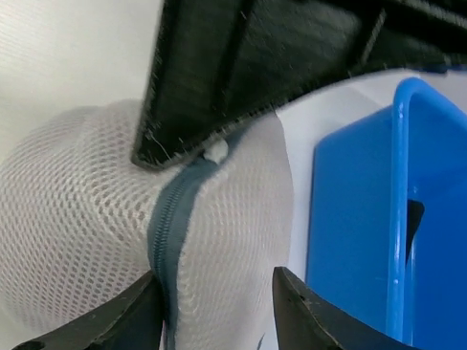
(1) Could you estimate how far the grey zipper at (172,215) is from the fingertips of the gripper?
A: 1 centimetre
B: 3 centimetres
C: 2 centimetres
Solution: B
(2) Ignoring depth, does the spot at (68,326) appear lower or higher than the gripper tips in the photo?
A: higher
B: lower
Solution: B
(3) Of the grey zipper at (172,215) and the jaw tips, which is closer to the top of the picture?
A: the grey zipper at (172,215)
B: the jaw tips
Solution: A
